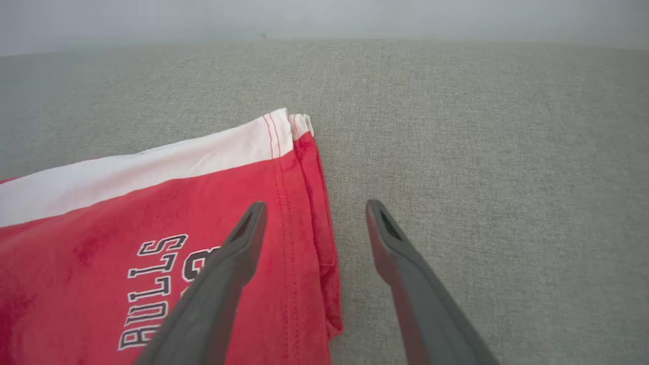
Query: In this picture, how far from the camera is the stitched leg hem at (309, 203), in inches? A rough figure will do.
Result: Its depth is about 6 in.
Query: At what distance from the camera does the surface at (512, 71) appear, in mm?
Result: Somewhere near 191 mm.
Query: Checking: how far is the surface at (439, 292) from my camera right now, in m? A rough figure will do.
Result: 0.07 m.
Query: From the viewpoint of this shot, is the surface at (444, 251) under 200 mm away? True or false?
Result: true
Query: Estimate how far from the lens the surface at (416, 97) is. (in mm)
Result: 189 mm or so.
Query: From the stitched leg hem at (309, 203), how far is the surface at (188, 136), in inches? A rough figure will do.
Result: Just about 5 in.
